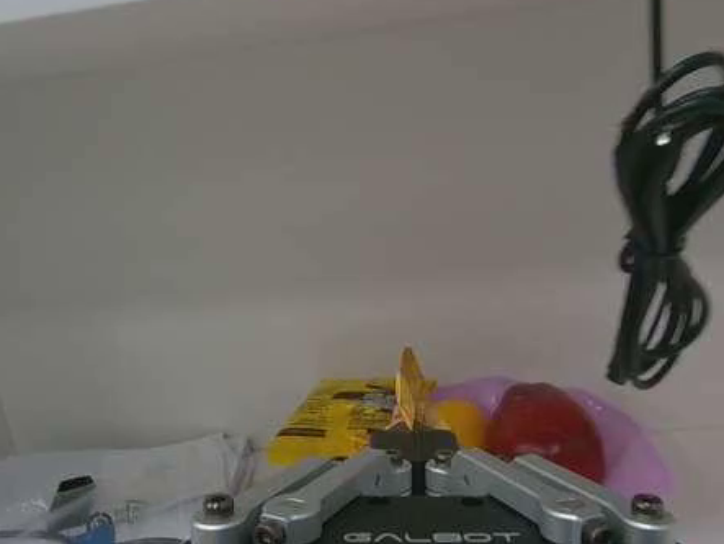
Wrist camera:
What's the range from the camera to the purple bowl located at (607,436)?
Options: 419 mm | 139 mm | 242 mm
419 mm
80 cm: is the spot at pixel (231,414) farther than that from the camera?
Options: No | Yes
No
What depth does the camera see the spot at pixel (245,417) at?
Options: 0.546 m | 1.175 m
0.546 m
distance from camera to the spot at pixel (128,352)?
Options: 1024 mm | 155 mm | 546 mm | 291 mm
546 mm
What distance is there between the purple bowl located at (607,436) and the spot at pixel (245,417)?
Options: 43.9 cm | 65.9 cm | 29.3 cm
29.3 cm
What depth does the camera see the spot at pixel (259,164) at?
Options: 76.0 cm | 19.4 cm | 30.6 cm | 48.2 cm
48.2 cm
